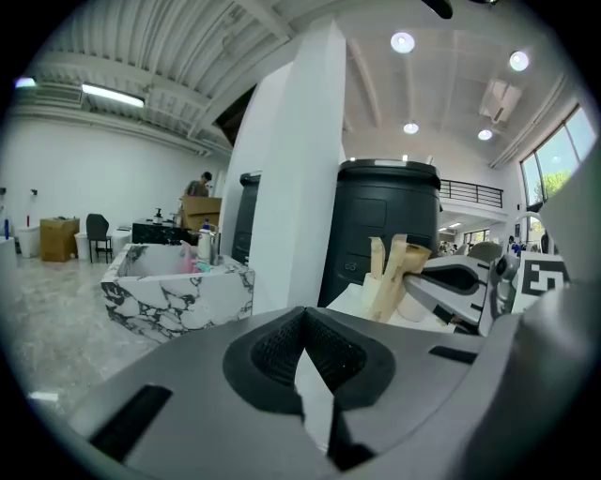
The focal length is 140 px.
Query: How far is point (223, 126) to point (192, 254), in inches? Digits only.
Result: 108.7
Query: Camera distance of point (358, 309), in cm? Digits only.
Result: 35.2
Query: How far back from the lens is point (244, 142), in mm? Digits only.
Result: 1102
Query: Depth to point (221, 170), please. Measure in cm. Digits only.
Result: 331.1
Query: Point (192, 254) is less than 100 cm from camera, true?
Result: yes
